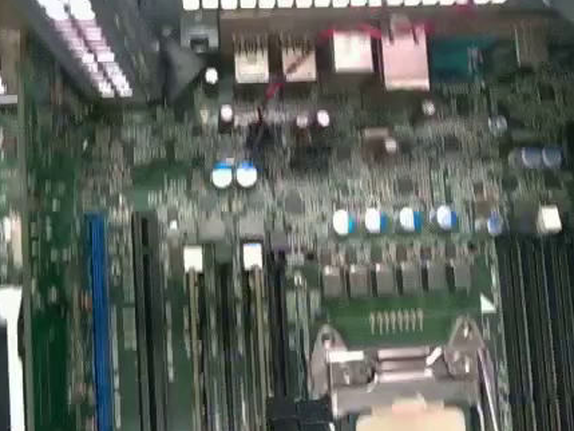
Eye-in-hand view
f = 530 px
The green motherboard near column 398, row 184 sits 21.6 cm from the camera.
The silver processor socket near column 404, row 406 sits 20.3 cm from the camera.
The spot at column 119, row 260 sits 19.9 cm from the camera.
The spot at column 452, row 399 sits 20.6 cm from the camera.
